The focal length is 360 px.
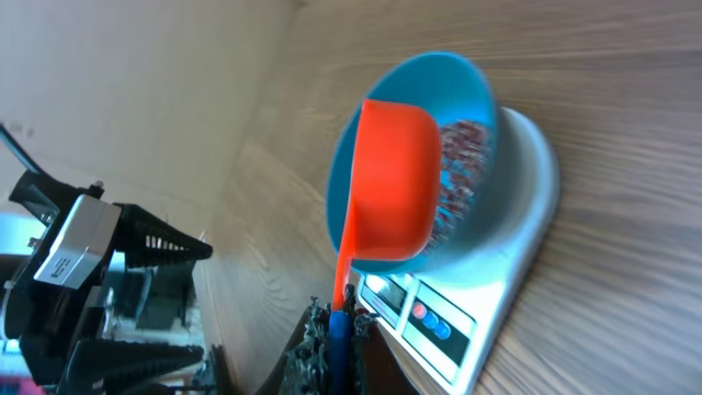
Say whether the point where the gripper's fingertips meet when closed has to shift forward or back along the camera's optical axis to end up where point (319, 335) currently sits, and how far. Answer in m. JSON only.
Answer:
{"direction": "back", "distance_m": 0.021}

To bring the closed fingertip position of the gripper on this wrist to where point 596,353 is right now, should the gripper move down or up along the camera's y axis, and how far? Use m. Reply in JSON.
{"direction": "down", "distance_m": 0.061}

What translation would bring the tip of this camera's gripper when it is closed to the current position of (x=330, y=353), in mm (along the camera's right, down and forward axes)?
(-3, -4, -26)

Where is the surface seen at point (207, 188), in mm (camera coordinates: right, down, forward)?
(-386, -21, 979)

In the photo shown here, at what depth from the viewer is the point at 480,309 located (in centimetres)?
25.8

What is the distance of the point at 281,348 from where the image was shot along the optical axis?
1.657ft

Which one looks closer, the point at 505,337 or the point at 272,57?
the point at 505,337

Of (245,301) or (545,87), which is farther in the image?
(245,301)

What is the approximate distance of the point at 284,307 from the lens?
53.0 centimetres

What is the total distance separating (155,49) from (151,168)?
27.8 cm

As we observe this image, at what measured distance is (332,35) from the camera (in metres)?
0.70

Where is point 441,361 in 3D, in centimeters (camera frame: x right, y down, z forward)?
(7.3, 13.0, 27.7)

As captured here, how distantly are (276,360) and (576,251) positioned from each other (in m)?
0.42

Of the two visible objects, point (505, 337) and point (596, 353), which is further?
point (505, 337)

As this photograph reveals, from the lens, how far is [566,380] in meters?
0.22

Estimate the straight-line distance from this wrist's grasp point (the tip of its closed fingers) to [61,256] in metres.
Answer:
0.18

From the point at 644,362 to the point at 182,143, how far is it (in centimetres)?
93.7

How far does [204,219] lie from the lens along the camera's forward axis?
100.6 cm

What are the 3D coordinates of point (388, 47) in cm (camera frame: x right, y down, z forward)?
(5.9, -21.3, 51.2)

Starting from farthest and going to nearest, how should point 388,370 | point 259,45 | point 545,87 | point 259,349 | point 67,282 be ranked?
point 259,45
point 259,349
point 545,87
point 67,282
point 388,370

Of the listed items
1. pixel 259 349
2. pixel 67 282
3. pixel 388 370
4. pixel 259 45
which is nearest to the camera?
pixel 388 370

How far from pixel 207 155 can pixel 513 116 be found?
0.84m

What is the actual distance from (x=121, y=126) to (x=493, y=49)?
0.80 metres

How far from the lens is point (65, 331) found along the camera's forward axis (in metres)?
0.23

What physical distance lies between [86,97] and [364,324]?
0.89 meters

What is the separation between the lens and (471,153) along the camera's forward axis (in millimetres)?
274

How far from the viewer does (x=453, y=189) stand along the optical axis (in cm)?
27.6
